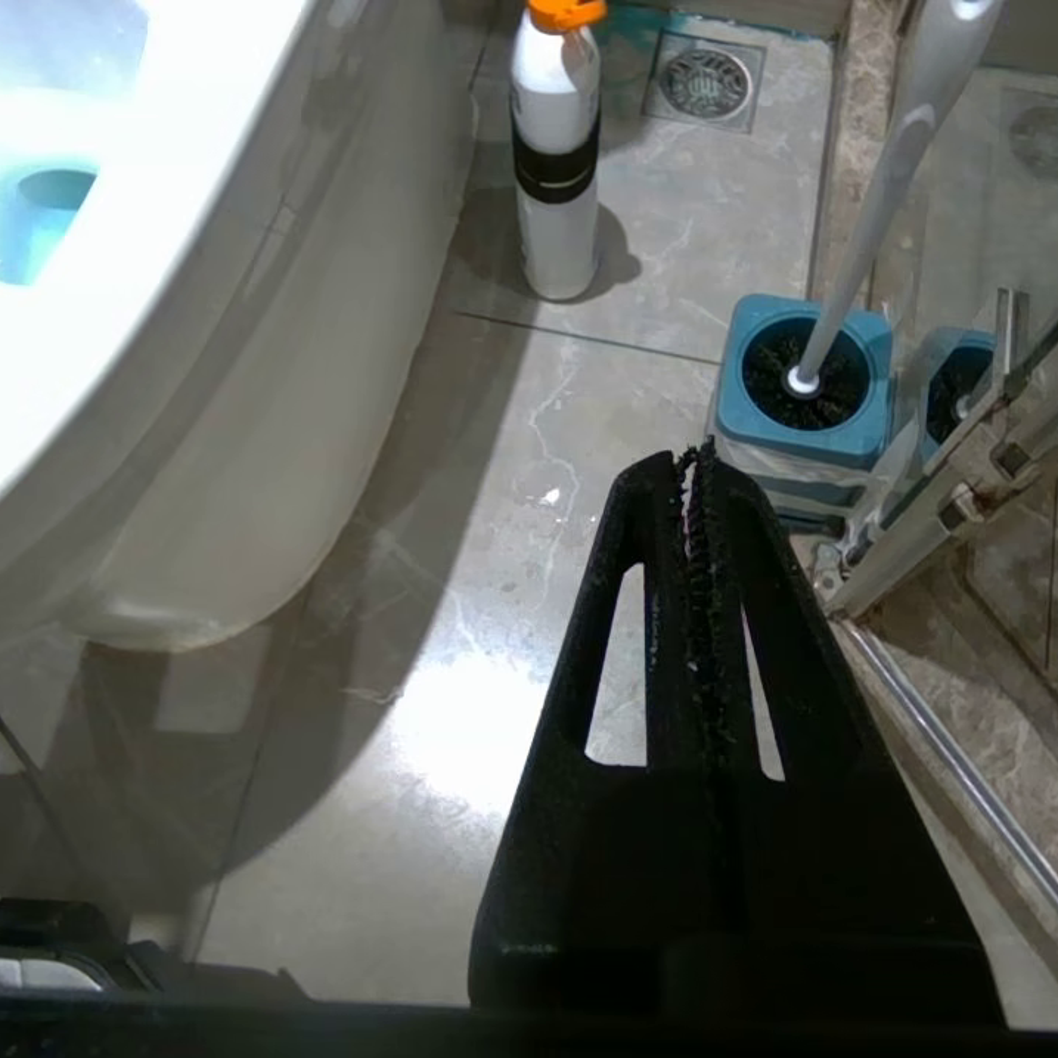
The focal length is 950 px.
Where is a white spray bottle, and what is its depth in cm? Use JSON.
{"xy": [557, 148], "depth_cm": 61.8}
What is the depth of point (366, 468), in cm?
72.5
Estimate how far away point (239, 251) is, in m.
0.378
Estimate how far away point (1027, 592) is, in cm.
69.7
